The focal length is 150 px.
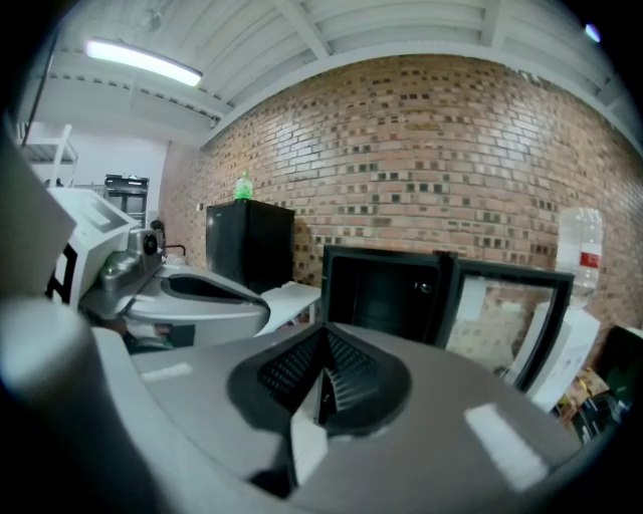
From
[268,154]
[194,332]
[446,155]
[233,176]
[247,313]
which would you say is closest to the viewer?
[194,332]

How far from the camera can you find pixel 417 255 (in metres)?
0.367

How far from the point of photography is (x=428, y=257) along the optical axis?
1.161 ft

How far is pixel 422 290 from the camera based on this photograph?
1.315ft

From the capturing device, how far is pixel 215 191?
1573mm

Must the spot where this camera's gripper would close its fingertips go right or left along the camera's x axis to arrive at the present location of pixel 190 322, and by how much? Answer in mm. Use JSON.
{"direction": "left", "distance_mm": 71}

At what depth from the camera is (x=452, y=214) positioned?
586mm

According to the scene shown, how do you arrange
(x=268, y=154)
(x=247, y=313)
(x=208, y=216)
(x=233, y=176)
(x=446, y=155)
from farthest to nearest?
(x=233, y=176), (x=268, y=154), (x=208, y=216), (x=446, y=155), (x=247, y=313)

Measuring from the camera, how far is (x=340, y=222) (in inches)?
33.88

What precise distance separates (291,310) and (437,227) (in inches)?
31.18

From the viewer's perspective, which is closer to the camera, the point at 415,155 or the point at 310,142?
the point at 415,155

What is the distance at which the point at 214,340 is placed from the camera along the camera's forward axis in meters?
0.081

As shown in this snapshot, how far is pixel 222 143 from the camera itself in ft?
4.948

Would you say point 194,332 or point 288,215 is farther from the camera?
point 288,215

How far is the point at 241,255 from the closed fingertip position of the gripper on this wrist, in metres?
0.656

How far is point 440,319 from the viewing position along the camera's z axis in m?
0.297

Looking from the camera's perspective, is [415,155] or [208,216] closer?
[415,155]

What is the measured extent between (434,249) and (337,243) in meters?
0.520

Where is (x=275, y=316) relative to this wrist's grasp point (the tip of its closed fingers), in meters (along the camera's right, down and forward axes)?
(-0.187, 0.214, 0.473)

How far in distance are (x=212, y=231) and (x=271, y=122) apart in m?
1.095

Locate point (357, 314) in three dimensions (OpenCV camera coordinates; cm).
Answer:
(18.4, 33.9, 77.1)

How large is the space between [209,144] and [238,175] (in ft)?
4.434

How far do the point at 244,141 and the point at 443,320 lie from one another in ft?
6.486

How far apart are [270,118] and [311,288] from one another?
150.5 centimetres

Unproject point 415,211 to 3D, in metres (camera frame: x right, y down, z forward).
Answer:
(0.457, -0.201, 0.670)

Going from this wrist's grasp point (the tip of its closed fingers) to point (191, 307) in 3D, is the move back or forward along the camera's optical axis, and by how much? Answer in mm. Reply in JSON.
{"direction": "back", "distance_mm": 30}

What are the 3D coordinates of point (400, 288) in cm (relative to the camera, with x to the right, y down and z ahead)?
(36.7, 17.4, 66.3)
